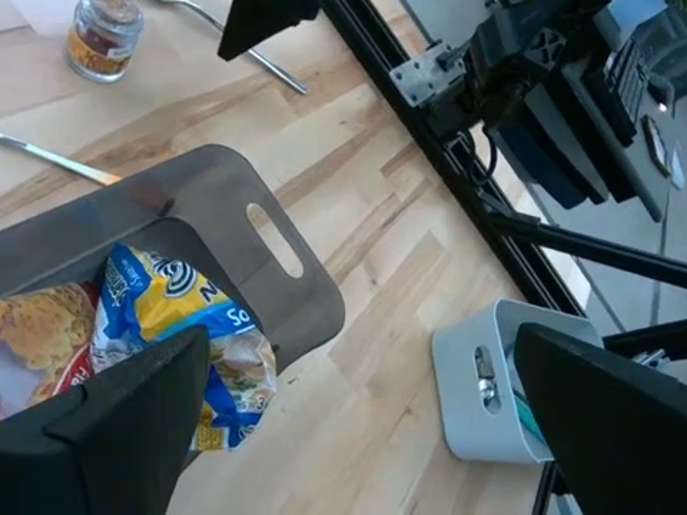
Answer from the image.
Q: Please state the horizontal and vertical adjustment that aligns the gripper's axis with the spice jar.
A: I'd say 15.1 cm left and 9.6 cm up.
